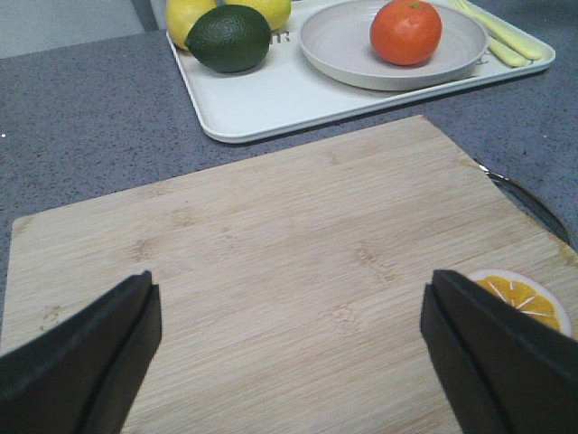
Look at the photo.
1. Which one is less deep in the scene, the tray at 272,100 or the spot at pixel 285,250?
The spot at pixel 285,250
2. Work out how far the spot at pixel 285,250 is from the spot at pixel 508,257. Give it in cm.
13.8 centimetres
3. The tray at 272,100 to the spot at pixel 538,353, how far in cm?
39.1 centimetres
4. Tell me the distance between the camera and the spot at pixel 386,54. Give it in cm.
45.6 centimetres
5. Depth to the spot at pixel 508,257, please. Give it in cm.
27.7 centimetres
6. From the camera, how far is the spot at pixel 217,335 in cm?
24.3 centimetres
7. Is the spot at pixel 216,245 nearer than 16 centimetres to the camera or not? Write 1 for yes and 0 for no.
0
